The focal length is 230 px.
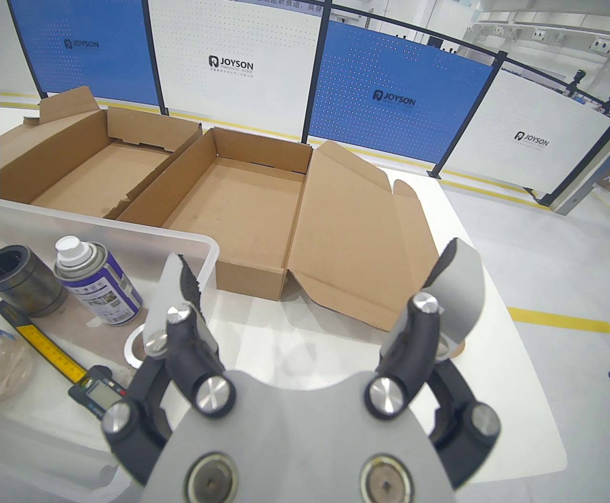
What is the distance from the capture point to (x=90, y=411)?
17.9cm

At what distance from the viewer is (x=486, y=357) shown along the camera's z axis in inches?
11.54

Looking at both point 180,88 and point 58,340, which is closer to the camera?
point 58,340

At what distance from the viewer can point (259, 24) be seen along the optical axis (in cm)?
174.9

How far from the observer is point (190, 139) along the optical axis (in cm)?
42.4

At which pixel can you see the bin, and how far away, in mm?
[210,251], 218 mm

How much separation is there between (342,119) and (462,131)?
45.15 inches

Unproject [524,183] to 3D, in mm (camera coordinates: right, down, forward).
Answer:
(2407, -647, 2361)

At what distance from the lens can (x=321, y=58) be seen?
6.110 feet

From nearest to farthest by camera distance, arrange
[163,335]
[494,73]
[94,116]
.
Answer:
[163,335]
[94,116]
[494,73]

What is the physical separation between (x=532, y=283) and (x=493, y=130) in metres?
1.477

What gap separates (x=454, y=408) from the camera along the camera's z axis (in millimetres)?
65

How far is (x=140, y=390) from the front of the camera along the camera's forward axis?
69 millimetres

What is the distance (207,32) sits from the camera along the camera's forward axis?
1809 millimetres

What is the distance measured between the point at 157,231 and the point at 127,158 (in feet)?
1.134

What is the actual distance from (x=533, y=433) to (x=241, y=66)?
103.73 inches

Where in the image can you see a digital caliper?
[62,361]

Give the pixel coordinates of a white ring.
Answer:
(135, 347)

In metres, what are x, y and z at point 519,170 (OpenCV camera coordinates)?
(2.252, -0.757, 2.271)

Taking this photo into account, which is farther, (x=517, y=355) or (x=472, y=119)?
(x=472, y=119)
